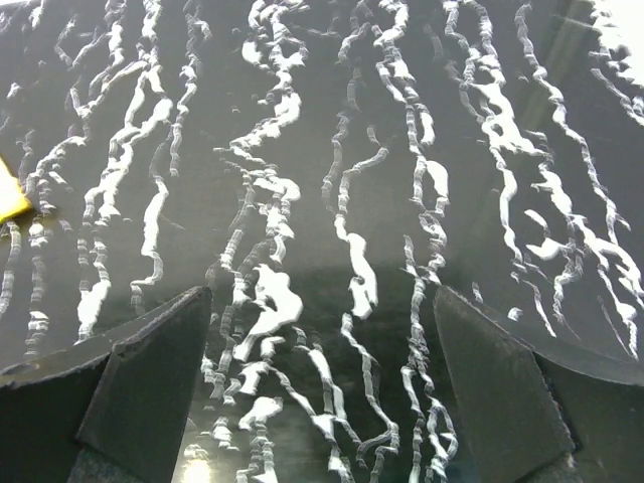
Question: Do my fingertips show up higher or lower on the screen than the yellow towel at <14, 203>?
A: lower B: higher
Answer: A

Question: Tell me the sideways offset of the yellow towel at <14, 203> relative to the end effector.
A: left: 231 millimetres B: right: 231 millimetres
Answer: A

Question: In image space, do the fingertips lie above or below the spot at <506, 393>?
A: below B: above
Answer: B

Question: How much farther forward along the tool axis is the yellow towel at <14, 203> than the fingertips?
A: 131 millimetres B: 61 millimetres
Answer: A

